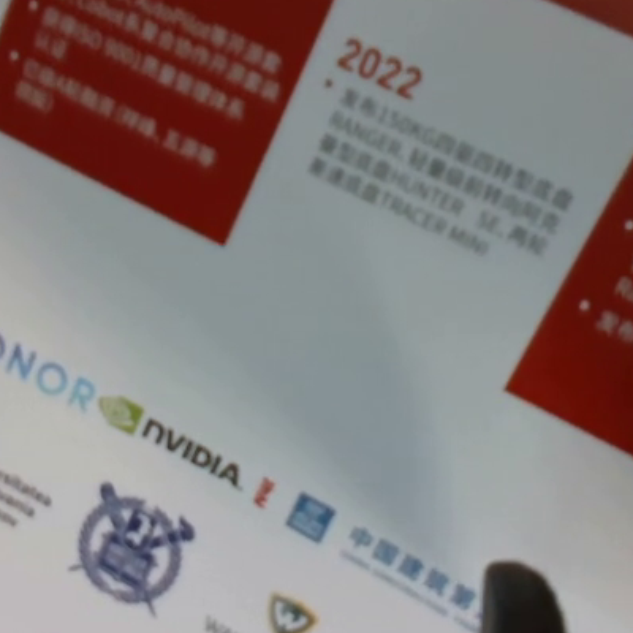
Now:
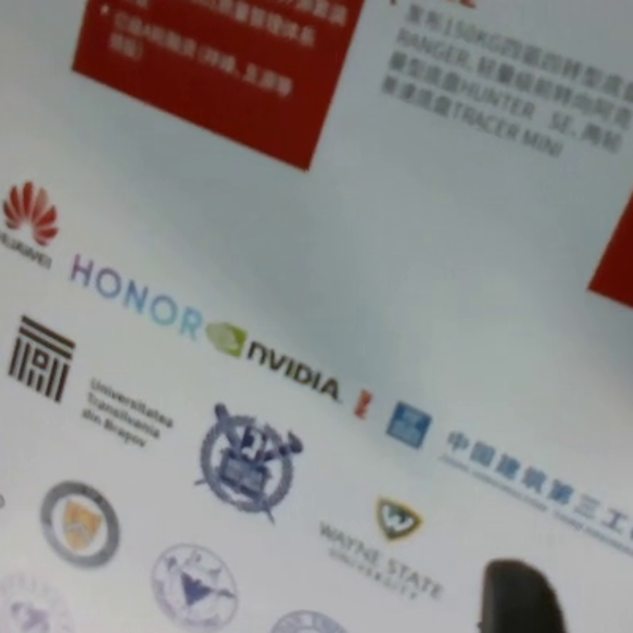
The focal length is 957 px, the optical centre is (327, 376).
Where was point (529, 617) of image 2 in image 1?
on the gripper
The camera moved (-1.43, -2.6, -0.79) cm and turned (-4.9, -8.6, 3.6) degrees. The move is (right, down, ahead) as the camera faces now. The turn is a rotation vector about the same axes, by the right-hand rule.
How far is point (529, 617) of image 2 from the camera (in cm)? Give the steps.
Same point in image 1: it moves with the camera, so can't triangulate
Depth by eye ≈ 9.9 cm
